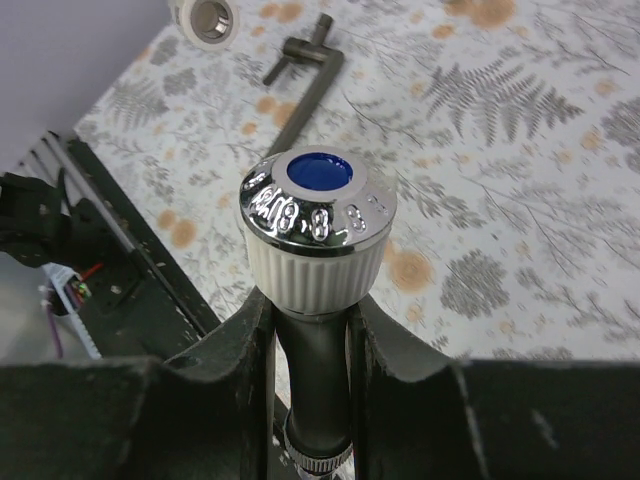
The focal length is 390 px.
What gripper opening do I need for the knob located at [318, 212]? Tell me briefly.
Width-wise, the knob located at [318, 212] comes in at 1.4 in.
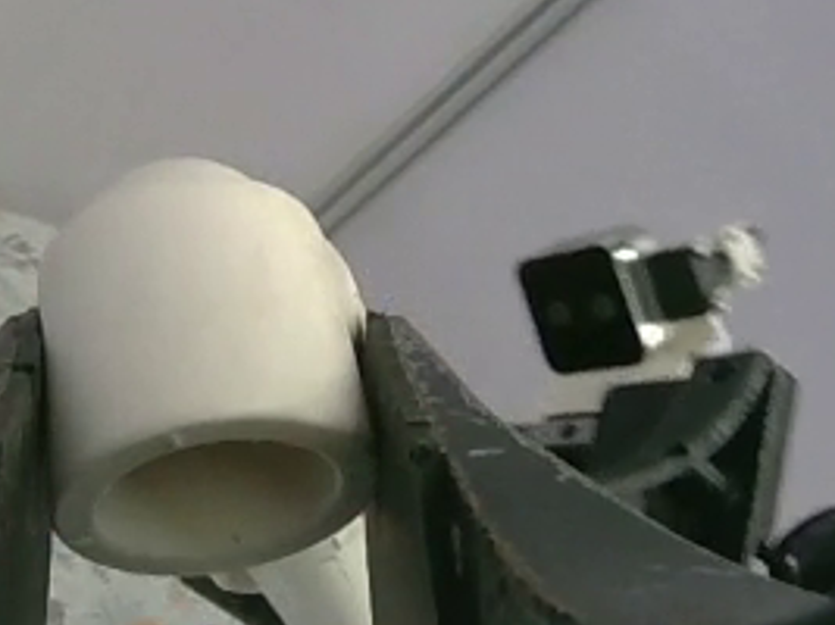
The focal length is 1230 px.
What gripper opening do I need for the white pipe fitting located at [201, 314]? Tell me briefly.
Width-wise, the white pipe fitting located at [201, 314] comes in at 1.3 in.
